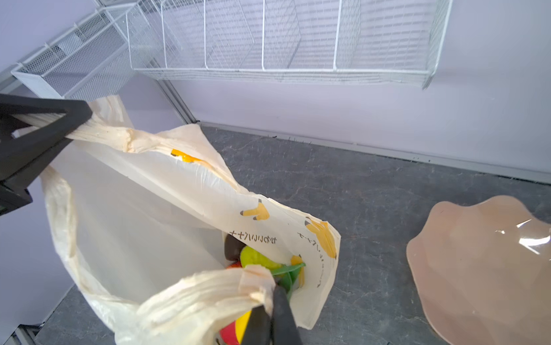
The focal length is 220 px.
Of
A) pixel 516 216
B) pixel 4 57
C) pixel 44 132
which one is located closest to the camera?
pixel 44 132

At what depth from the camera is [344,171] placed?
558 millimetres

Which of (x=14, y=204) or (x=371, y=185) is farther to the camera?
(x=371, y=185)

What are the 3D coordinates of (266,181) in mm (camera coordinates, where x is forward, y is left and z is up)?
(605, 24, -23)

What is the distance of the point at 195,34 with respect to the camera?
1.836ft

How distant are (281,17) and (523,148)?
52.1cm

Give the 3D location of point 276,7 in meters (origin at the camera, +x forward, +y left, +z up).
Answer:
(0.424, -0.001, 0.291)

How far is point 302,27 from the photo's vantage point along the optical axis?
17.04 inches

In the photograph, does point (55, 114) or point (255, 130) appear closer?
point (55, 114)

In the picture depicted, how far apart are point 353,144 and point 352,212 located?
20.2cm

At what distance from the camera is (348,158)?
1.891 ft

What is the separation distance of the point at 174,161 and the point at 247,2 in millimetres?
394

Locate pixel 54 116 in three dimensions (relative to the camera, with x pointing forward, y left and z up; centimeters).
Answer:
(18.8, 19.2, 4.6)

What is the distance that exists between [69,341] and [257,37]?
0.78 m

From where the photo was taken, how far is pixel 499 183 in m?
0.45

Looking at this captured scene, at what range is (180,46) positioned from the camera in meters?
0.61

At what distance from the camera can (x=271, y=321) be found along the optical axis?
7.4cm

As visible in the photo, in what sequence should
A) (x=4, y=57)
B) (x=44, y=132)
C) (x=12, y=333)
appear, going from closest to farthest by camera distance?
(x=44, y=132), (x=4, y=57), (x=12, y=333)

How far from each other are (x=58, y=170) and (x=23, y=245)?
594mm

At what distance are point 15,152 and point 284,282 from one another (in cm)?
21.8

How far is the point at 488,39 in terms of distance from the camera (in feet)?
1.14

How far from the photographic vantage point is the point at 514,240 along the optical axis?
371mm

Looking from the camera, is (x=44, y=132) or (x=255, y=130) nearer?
(x=44, y=132)
